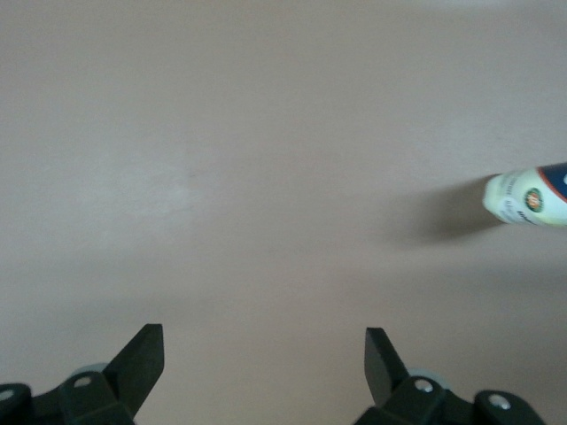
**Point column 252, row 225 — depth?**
0.520 metres.

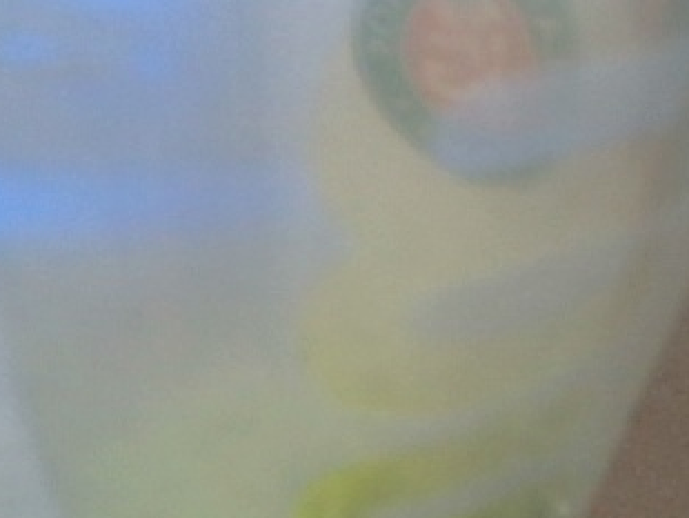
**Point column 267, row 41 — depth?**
0.118 metres.

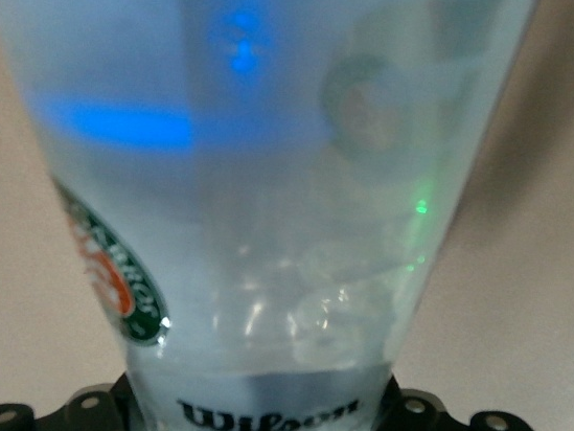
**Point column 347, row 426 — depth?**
0.086 metres.

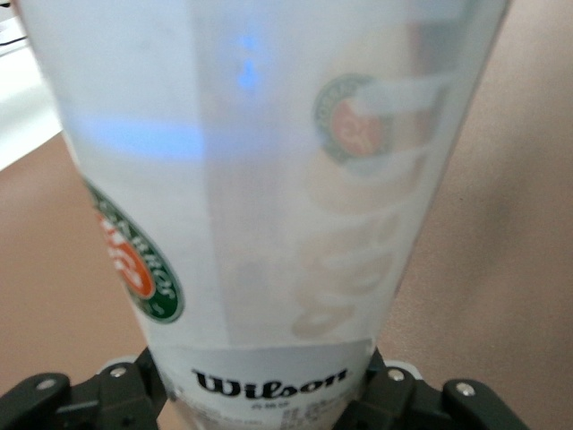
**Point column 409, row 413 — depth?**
0.095 metres.

